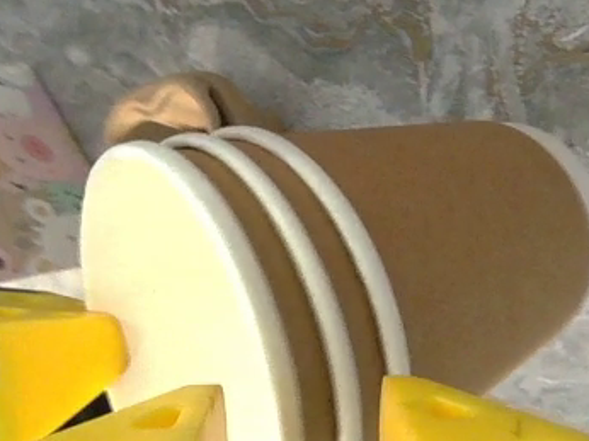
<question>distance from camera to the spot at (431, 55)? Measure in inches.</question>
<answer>approx. 10.3 in</answer>
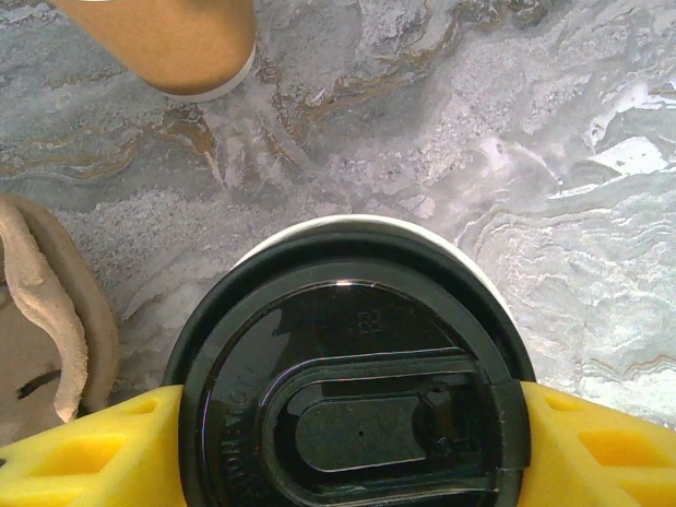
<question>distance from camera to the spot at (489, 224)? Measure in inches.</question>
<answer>approx. 8.2 in</answer>
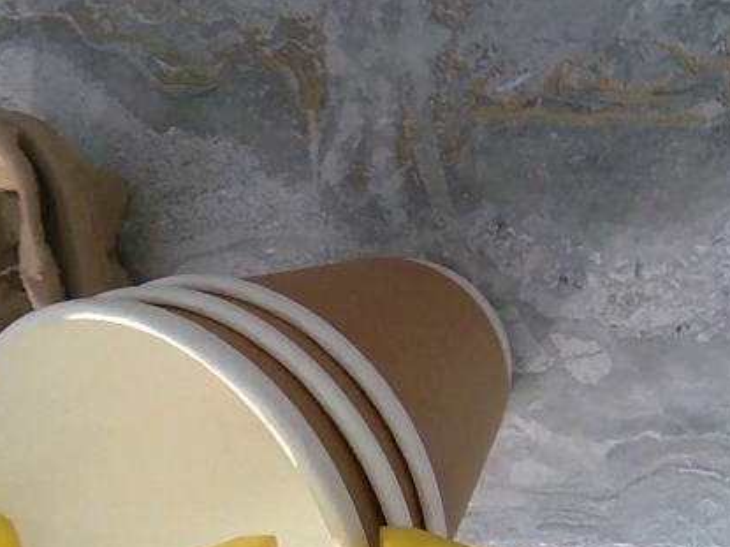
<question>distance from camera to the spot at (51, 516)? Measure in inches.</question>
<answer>approx. 4.9 in</answer>
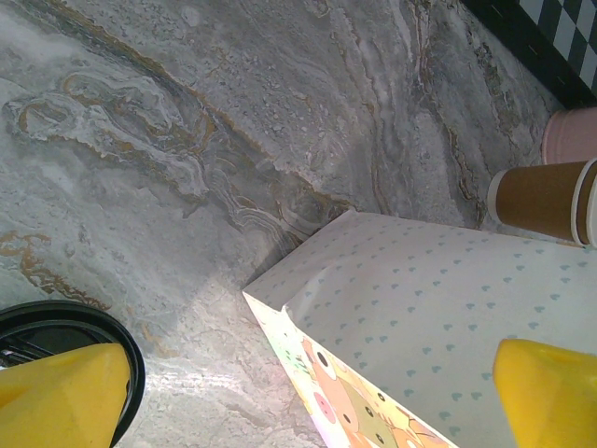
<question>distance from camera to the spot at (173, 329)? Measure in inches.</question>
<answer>approx. 9.0 in</answer>
